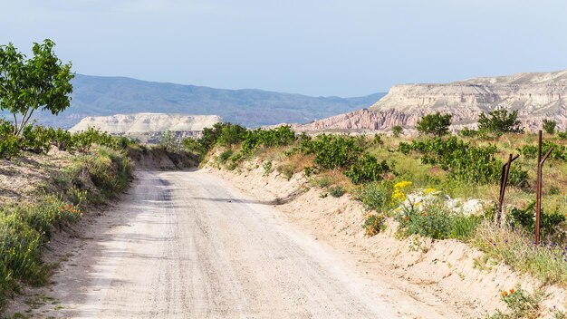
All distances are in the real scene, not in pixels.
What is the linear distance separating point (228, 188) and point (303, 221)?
37.8 feet

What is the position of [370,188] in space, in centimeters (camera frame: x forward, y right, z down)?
(1694, 280, 91)

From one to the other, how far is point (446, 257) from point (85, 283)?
711 centimetres

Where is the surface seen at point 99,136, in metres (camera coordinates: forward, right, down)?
(45.06, -15.71, -1.97)

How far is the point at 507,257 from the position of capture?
939 centimetres

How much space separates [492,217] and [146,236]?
854cm

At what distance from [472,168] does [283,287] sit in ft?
35.2

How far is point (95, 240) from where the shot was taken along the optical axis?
13320 mm

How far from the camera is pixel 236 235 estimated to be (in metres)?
14.6

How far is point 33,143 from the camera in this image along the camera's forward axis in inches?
882

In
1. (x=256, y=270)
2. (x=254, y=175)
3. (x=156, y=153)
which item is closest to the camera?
(x=256, y=270)

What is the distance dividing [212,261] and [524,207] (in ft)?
24.9

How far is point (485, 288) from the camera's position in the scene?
30.5 ft

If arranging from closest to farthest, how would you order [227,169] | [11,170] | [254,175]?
[11,170]
[254,175]
[227,169]

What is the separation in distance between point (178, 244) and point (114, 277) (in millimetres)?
3243

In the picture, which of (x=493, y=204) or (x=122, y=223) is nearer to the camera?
(x=493, y=204)

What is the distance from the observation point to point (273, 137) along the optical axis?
38531mm

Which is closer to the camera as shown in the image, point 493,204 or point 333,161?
point 493,204

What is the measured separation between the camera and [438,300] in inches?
371

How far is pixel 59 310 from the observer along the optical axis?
26.5 feet

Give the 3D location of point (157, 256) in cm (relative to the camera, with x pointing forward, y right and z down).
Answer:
(1187, -284, 217)

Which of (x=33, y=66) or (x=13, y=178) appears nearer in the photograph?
(x=13, y=178)

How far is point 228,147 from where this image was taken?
5141 centimetres
